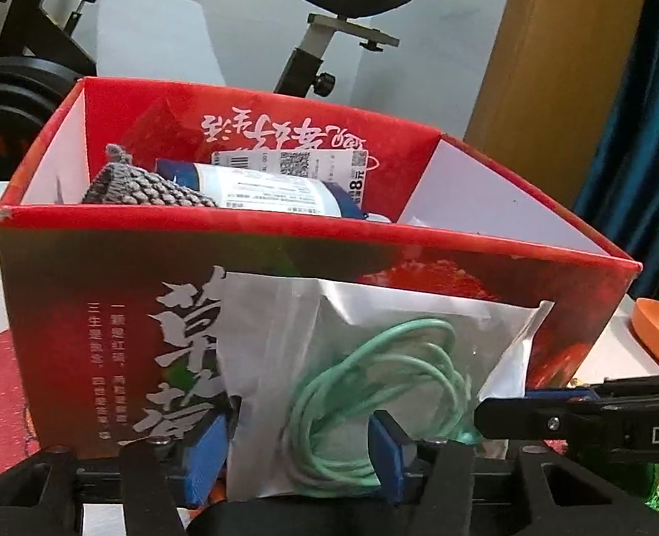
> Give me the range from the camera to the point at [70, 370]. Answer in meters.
The camera is 0.13 meters from the point at [70, 370].
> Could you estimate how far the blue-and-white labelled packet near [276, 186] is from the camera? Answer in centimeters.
Looks like 28 centimeters.
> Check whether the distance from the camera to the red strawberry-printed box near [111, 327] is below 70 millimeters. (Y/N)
N
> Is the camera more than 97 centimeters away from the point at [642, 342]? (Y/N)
N
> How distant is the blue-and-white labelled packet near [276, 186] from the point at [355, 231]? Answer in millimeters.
Around 156 millimeters, point to point.
